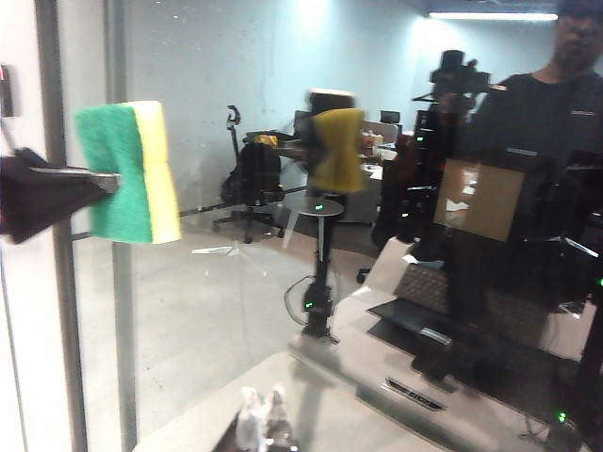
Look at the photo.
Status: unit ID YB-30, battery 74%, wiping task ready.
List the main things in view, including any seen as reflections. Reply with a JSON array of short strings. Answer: ["sponge", "gripper", "glass panel", "office chair", "desk", "person", "cardboard-coloured square", "ceiling light"]
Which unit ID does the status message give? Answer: The unit ID is YB-30.
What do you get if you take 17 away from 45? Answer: Twenty-eight (28)
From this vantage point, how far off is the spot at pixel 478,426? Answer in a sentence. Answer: In this image, the depth of the spot at pixel 478,426 is roughly 944 millimeters.
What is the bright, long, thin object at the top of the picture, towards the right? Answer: It is a ceiling light.
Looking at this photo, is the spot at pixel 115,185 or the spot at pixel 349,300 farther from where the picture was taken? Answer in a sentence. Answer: Depth comparison of the spot at pixel 115,185 and the spot at pixel 349,300: the farther is the spot at pixel 349,300.
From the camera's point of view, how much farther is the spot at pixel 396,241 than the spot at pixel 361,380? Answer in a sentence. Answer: Behind the spot at pixel 361,380, at a greater camera distance, sits the spot at pixel 396,241, by 492 millimeters.
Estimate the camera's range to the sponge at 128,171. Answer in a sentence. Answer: The sponge at 128,171 has a depth from the camera of 318 millimeters.
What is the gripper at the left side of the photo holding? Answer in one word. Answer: Sponge
